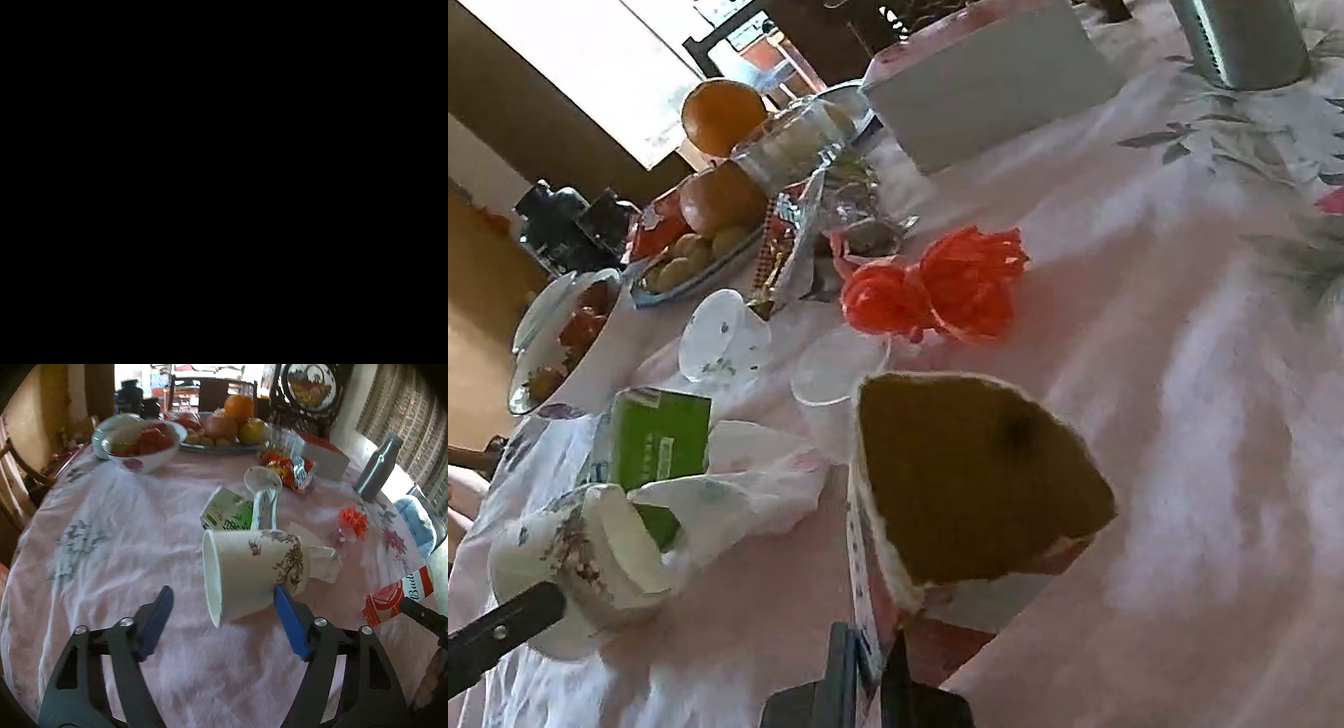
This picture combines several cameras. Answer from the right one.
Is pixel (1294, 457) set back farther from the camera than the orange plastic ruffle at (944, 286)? nope
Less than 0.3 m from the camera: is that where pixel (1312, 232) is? yep
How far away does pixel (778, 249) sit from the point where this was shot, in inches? 13.7 in
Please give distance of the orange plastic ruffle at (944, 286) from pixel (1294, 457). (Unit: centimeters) 12.9 cm
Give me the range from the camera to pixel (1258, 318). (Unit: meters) 0.173 m
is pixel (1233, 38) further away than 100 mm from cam yep
